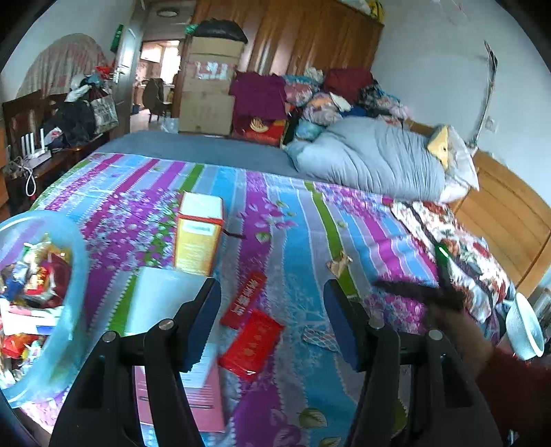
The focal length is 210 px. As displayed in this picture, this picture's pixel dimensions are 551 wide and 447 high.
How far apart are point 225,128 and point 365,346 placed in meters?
1.718

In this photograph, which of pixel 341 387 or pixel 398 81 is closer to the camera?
pixel 341 387

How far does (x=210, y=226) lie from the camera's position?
0.316 metres

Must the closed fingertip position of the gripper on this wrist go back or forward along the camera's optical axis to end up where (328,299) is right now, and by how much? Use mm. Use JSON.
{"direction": "back", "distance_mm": 27}

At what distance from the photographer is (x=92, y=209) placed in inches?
16.14

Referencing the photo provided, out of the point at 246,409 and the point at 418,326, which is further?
the point at 418,326

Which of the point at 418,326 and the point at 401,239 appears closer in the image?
the point at 418,326

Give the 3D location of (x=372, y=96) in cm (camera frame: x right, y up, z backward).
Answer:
(80.3, 109.4, -135.0)

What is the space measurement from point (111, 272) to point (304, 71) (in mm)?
2192

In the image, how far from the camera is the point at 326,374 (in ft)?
0.905

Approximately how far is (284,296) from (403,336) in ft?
1.123

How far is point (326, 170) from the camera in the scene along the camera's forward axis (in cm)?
95.0

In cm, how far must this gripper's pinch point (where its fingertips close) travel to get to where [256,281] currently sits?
27.3

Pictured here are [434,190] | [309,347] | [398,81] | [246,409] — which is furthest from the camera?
[398,81]

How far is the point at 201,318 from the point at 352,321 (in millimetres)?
63

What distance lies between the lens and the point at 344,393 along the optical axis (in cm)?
24.7

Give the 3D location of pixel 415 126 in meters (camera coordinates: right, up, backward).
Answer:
(1.098, 0.809, -1.242)

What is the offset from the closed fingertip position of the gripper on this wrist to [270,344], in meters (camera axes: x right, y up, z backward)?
(-0.006, -0.144, -0.165)

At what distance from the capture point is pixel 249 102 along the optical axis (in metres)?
1.388

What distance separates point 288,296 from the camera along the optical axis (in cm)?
39.9

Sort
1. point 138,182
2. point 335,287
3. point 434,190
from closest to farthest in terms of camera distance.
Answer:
point 335,287
point 138,182
point 434,190

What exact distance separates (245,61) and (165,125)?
0.988 metres

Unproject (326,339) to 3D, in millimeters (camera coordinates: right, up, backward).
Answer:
(93, -194, -331)

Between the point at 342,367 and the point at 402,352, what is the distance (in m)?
0.306

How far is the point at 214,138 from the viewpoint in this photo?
3.828ft

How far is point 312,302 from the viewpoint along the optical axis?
0.401 meters

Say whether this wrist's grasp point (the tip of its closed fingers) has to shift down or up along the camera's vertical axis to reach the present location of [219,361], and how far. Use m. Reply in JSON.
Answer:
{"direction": "down", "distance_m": 0.155}
